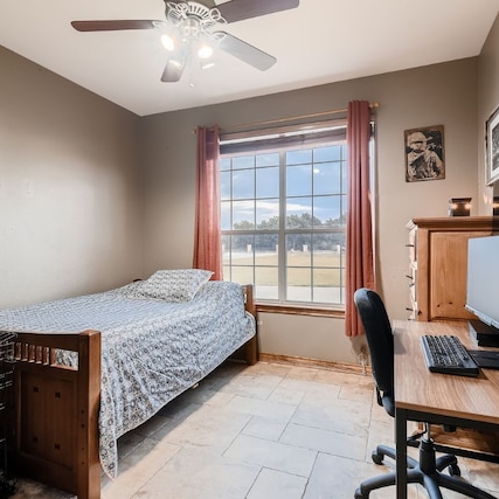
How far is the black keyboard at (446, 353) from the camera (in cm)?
134.5
